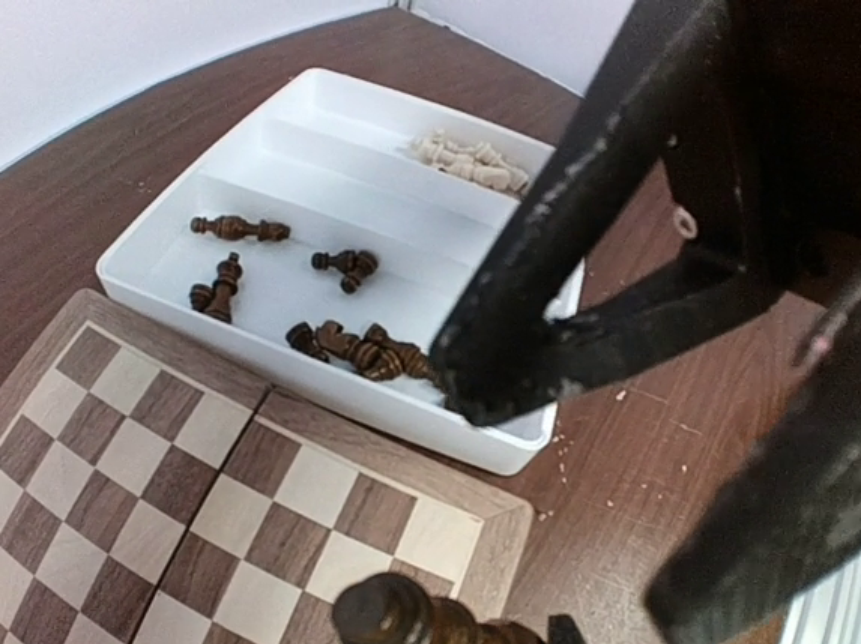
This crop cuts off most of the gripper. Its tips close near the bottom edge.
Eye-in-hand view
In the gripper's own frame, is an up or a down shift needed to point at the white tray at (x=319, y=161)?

To aim directly at the white tray at (x=319, y=161), the end effector must shift, in its own frame, up.

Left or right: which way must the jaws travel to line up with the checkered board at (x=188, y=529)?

Easy: left.

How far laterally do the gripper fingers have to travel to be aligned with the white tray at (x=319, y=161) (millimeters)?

Roughly 139 millimeters left for the white tray at (x=319, y=161).

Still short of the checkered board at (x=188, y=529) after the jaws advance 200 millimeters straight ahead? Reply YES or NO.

NO.

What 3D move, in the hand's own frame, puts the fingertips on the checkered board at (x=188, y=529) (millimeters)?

In the gripper's frame, the offset from the fingertips to the checkered board at (x=188, y=529) is 136 millimeters left, 53 millimeters down and 79 millimeters forward.

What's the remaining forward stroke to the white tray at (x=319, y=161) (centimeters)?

32.2 centimeters.

